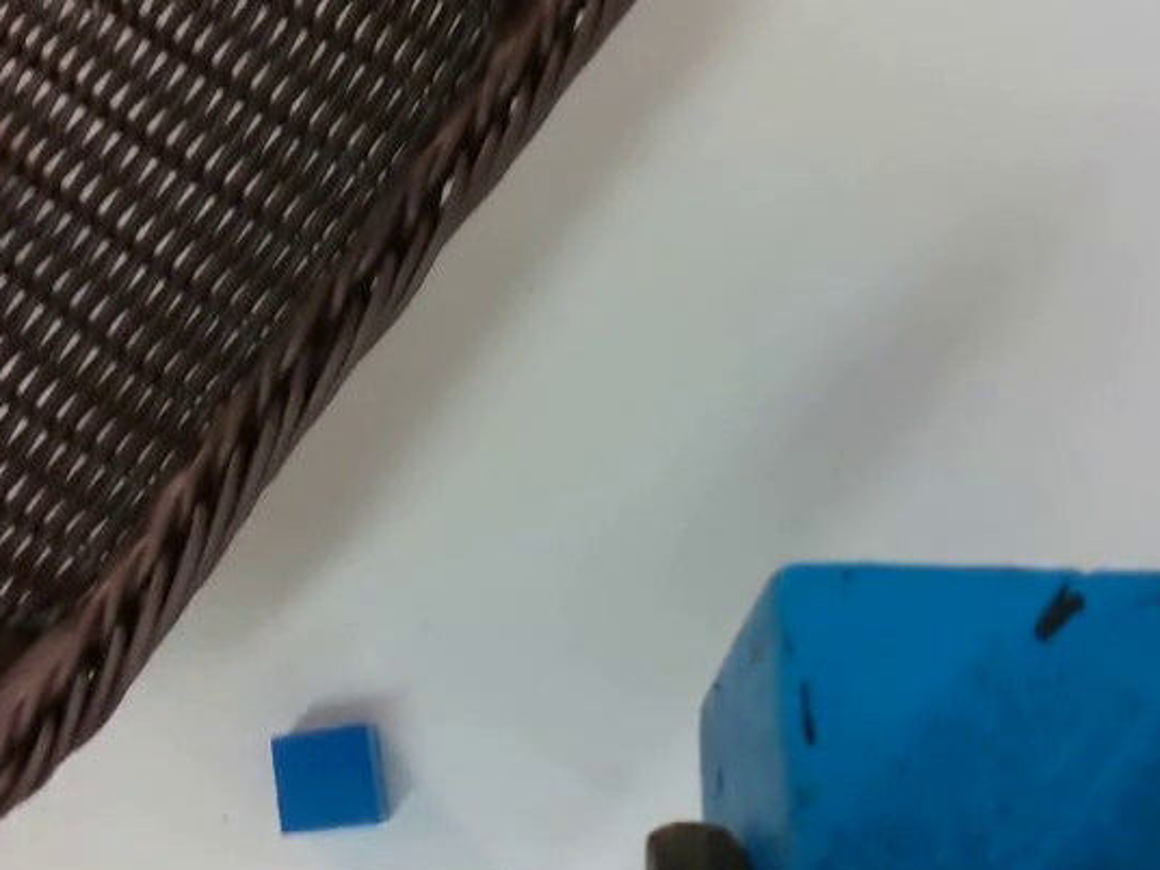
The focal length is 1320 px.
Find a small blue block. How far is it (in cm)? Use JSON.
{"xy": [330, 773], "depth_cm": 38.4}
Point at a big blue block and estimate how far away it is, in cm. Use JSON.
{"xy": [955, 758], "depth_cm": 9.3}
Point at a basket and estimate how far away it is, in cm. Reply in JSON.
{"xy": [128, 228], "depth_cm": 41.8}
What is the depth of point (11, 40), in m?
0.431
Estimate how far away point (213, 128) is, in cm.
42.0
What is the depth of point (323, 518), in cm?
42.4
